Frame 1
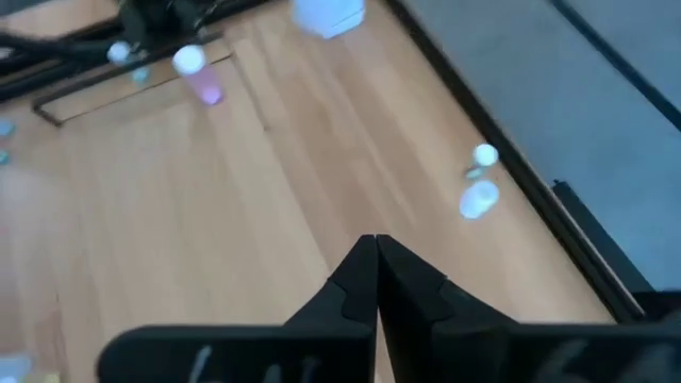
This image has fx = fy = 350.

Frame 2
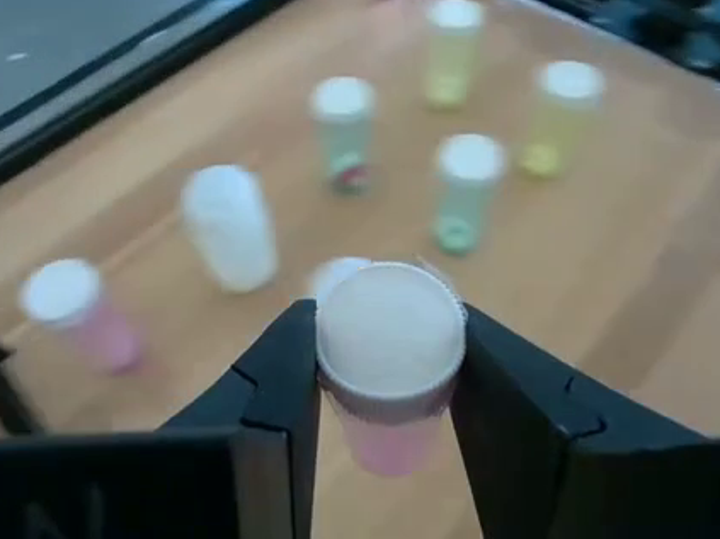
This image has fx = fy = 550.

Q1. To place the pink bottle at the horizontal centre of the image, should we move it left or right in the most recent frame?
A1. right

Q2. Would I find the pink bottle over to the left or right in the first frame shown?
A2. left

